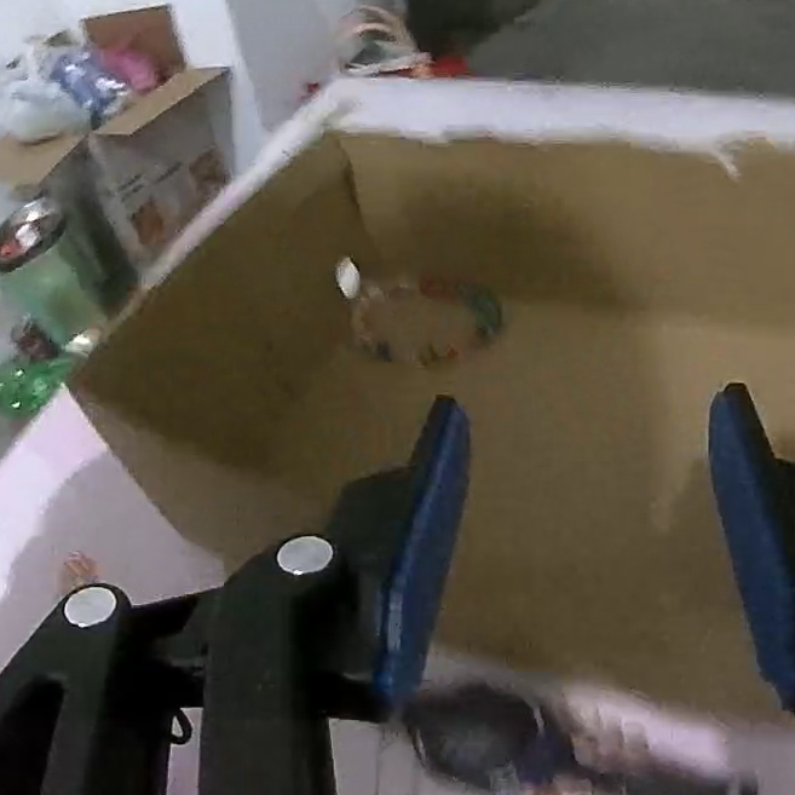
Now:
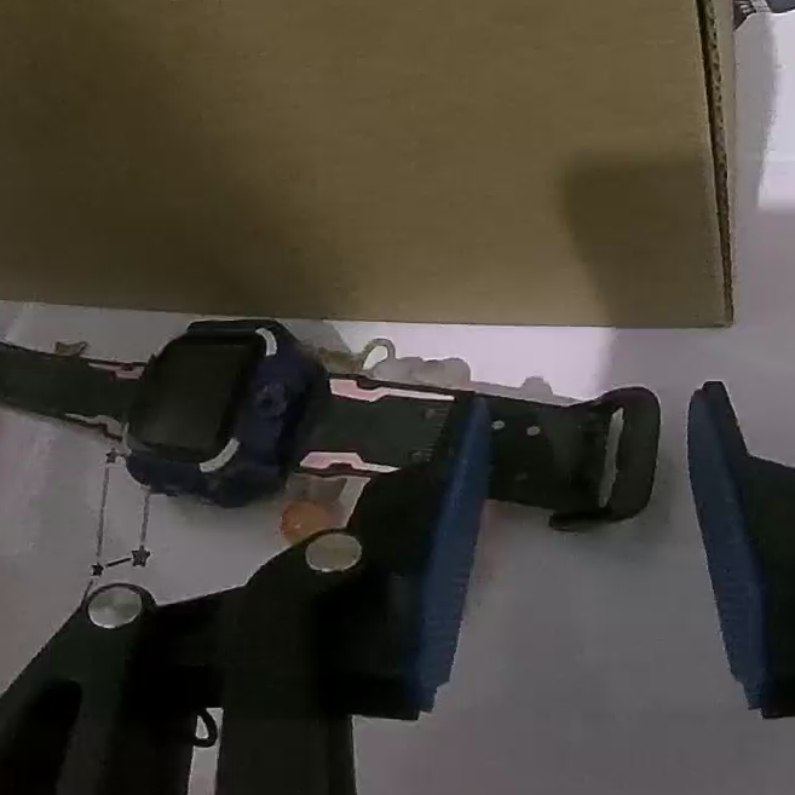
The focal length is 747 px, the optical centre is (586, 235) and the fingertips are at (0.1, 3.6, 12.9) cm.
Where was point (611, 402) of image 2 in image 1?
[736, 778]
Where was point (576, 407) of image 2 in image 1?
[713, 773]
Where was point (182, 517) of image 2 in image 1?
[438, 786]
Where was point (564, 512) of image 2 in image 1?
out of view
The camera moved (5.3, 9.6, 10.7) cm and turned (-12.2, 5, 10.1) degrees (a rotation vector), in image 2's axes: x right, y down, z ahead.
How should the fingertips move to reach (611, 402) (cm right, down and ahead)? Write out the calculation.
Match in image 1: (736, 778)
Lens distortion: too large to triangulate
Depth by eye ≈ 13.1 cm
Right of the camera = (x − centre x) × depth ÷ focal length = (611 − 586) × 13.1 ÷ 747 = 0.4 cm
Down from the camera = (y − centre y) × depth ÷ focal length = (402 − 235) × 13.1 ÷ 747 = 2.9 cm
From the fingertips = (right, down, depth) − fingertips = (0.4, 2.9, 13.1) − (0.1, 3.6, 12.9) = (0.3, -0.7, 0.2) cm
Between the fingers? yes
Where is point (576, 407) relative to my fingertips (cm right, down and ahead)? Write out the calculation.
Match in image 1: (713, 773)
Lens distortion: too large to triangulate
Depth by eye ≈ 13.5 cm
Right of the camera = (x − centre x) × depth ÷ focal length = (576 − 586) × 13.5 ÷ 747 = -0.2 cm
Down from the camera = (y − centre y) × depth ÷ focal length = (407 − 235) × 13.5 ÷ 747 = 3.1 cm
From the fingertips = (right, down, depth) − fingertips = (-0.2, 3.1, 13.5) − (0.1, 3.6, 12.9) = (-0.3, -0.5, 0.6) cm
Between the fingers? maybe
